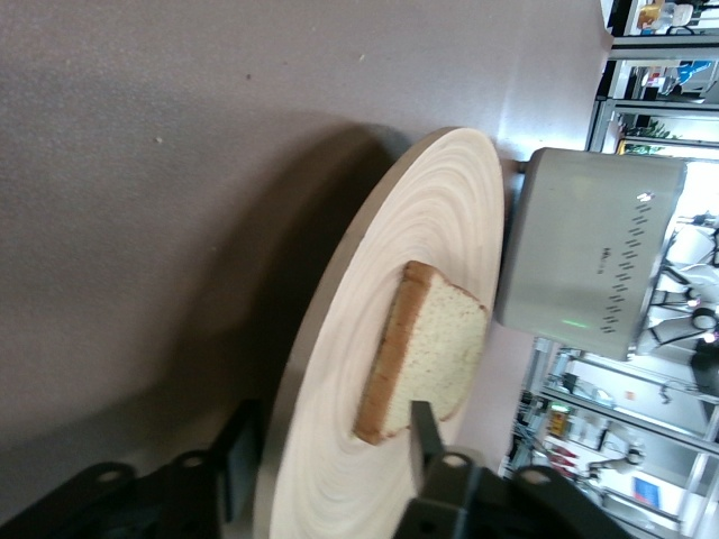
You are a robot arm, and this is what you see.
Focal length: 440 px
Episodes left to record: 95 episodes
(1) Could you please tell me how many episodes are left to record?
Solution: There are 95 episodes left to record.
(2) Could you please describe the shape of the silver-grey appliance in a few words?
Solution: Boxy with rounded corners
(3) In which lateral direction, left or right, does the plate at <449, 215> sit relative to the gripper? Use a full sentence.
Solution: For alignment with the plate at <449, 215>, the direction of travel is right.
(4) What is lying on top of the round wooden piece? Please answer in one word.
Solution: Bread
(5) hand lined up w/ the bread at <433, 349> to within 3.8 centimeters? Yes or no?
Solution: no
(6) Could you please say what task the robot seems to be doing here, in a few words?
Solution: Handling food with a gripper
